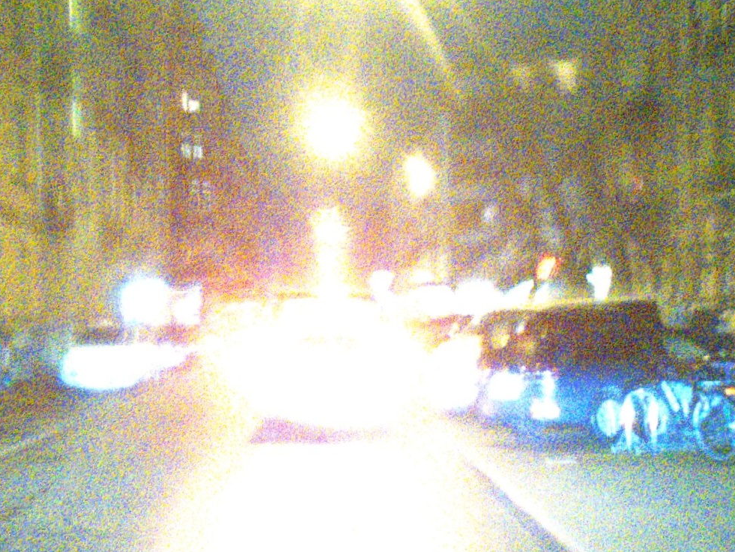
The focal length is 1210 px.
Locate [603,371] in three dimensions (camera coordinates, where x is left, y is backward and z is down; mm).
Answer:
(-2882, -14776, 1112)

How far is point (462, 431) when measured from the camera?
56.9 feet

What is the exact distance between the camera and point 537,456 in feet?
46.5

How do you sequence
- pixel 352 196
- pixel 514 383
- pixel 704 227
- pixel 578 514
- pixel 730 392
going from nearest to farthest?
pixel 578 514 → pixel 730 392 → pixel 514 383 → pixel 704 227 → pixel 352 196

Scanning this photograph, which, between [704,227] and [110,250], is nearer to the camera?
[704,227]

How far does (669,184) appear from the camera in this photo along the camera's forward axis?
4244cm

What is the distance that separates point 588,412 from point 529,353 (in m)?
1.04

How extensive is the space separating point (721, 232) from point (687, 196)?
3.51 m

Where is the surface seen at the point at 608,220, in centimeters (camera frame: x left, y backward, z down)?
(-753, -3813, -163)

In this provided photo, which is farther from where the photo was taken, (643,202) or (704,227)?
(643,202)

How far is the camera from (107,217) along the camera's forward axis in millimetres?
44634

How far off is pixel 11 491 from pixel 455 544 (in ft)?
15.1

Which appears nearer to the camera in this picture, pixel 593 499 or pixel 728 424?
pixel 593 499

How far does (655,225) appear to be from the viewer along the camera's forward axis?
4237cm

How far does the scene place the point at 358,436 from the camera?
1586cm

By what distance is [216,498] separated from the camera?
1048 cm

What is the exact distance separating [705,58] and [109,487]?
102 feet

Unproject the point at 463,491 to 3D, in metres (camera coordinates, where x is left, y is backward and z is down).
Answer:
(-0.87, -10.93, 1.86)

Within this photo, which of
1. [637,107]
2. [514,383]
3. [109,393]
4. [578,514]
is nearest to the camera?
[578,514]

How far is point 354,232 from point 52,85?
59.5 feet

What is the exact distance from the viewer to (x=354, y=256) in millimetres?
51002

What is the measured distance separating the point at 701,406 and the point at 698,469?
5.06 feet

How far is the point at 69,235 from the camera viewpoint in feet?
123
